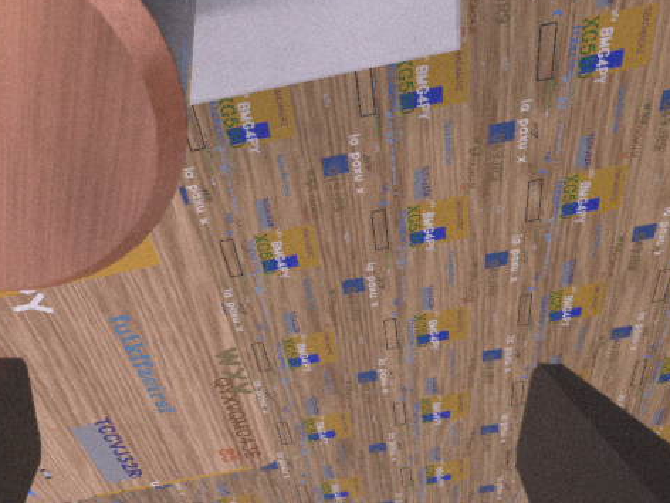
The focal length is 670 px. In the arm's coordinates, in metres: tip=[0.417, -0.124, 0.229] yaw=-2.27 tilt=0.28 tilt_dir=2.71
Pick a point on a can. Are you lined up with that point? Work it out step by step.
Can: pixel (4, 105)
Spot straight below the gripper: (246, 37)
Offset right in the picture ≈ -0.036 m
Offset up in the picture ≈ 0.039 m (measured in the arm's xy plane; from this camera angle, the point appears below the landing spot)
Picture right, in the arm's axes = (cos(yaw), sin(yaw)) = (cos(-2.27), sin(-2.27)) = (-0.644, -0.765)
Picture up, in the arm's axes = (-sin(yaw), cos(yaw)) = (0.765, -0.644)
Move = offset right × picture right + offset up × picture up = -0.036 × (-0.644, -0.765) + 0.039 × (0.765, -0.644) = (0.053, 0.002) m
Target = tip + move = (0.417, -0.124) + (0.053, 0.002) = (0.470, -0.122) m
Distance to move = √(0.053² + 0.002²) = 0.053 m
Lined up (within 0.02 m)? 0.053 ≥ 0.02, so no
